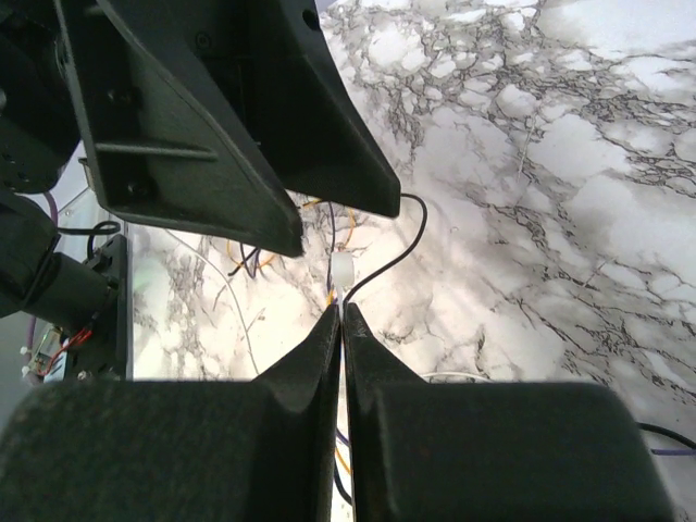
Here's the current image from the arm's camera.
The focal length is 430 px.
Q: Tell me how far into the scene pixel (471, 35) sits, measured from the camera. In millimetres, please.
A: 375
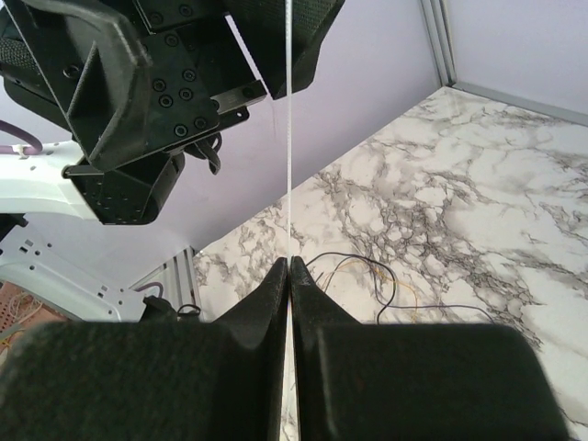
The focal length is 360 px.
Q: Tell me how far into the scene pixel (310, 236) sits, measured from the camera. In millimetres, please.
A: 682
